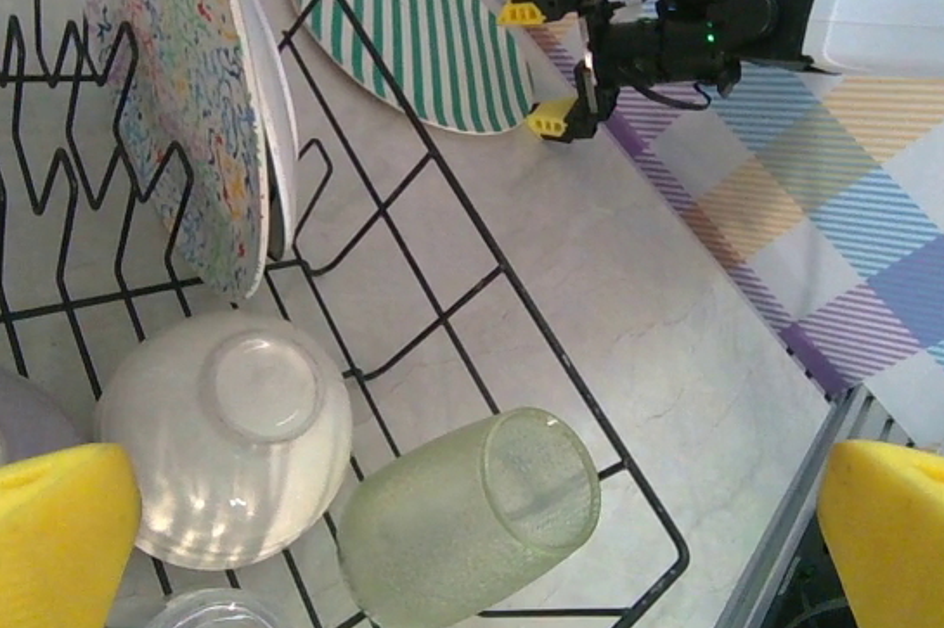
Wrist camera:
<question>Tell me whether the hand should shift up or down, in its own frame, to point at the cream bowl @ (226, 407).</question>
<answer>Down.</answer>
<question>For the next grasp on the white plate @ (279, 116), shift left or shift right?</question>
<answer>Left.</answer>
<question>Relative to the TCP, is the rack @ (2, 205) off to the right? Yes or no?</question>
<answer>No.</answer>
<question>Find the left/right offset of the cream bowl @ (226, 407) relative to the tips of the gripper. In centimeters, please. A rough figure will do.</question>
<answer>Left 10cm.</answer>
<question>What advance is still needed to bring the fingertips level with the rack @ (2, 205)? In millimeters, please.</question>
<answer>203mm.</answer>
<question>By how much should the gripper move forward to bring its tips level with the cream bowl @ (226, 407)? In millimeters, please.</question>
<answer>138mm.</answer>
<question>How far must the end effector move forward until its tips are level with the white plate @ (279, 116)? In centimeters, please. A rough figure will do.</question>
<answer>21cm.</answer>
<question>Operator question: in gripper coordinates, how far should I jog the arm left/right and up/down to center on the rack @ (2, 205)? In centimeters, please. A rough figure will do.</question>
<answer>Left 21cm; down 5cm.</answer>
